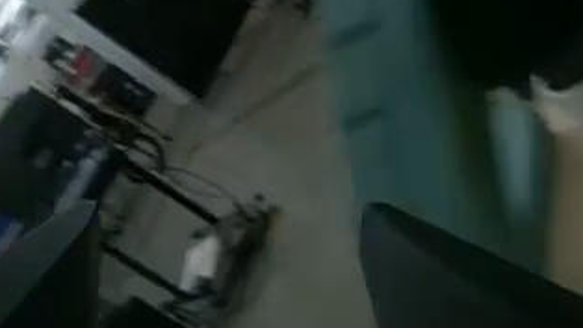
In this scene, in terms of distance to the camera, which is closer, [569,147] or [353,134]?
[353,134]

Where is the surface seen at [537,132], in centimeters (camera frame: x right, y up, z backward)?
(17.0, 2.4, -46.4)

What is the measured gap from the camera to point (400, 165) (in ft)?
0.465

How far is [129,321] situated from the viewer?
2501 mm

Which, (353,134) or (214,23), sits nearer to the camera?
(353,134)

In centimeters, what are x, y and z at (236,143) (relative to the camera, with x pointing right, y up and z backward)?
(-41.6, 15.3, -445.4)

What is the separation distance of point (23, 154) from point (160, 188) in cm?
84.9

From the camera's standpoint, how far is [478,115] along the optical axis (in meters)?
0.160

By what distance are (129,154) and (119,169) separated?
0.098 metres

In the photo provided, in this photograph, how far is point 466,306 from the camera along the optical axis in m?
0.080

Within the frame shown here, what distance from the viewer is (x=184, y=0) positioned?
5056 mm

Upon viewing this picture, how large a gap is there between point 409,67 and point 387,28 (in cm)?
1.3

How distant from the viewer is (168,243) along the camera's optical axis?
401.9 cm

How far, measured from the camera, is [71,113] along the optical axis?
302.4cm

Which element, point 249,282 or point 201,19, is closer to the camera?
point 249,282

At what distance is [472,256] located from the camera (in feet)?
0.290

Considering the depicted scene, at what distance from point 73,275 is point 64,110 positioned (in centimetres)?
316.1

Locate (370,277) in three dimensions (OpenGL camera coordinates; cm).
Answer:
(1.3, -1.9, -10.7)

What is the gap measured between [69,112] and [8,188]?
51.2 cm

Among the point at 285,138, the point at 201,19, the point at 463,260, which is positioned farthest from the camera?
the point at 201,19

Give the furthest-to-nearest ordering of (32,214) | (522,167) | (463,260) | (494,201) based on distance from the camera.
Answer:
1. (32,214)
2. (522,167)
3. (494,201)
4. (463,260)

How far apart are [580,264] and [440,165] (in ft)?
1.027

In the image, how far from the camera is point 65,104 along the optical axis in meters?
3.022
